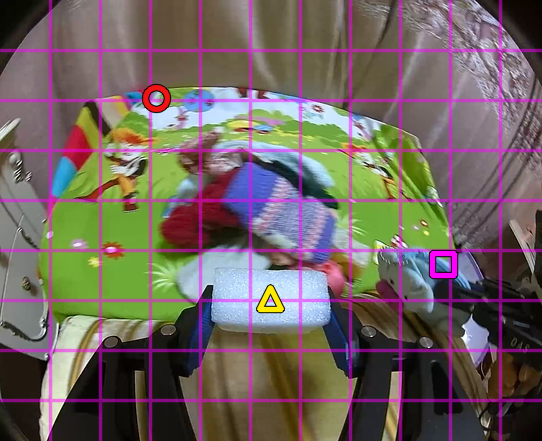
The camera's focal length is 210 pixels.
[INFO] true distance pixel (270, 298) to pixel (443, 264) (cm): 14.2
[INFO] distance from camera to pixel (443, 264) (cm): 12.1
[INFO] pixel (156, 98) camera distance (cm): 46.7
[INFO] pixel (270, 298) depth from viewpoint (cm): 9.4
